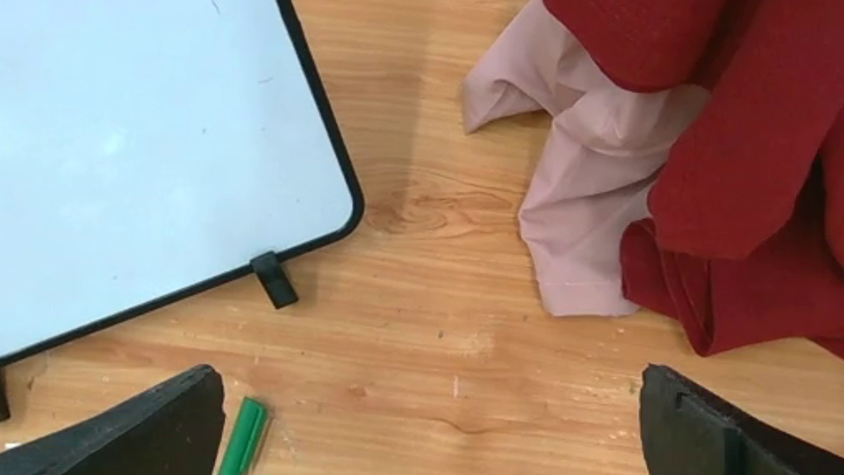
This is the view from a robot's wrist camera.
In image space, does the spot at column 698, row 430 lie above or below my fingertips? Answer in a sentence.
In the picture, the spot at column 698, row 430 is below the fingertips.
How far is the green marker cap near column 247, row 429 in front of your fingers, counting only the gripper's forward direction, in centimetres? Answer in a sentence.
The approach depth from the fingertips to the green marker cap near column 247, row 429 is about 9.3 cm.
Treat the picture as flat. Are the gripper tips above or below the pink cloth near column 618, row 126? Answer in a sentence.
In the picture, the gripper tips are below the pink cloth near column 618, row 126.
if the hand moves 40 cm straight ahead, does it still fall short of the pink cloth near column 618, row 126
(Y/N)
N
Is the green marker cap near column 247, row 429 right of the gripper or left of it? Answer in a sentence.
Aligning the TCP with the green marker cap near column 247, row 429 requires a shift to the left.
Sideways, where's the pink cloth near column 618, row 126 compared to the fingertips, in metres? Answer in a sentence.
To line the gripper up with the pink cloth near column 618, row 126, it needs to move 0.075 m to the right.
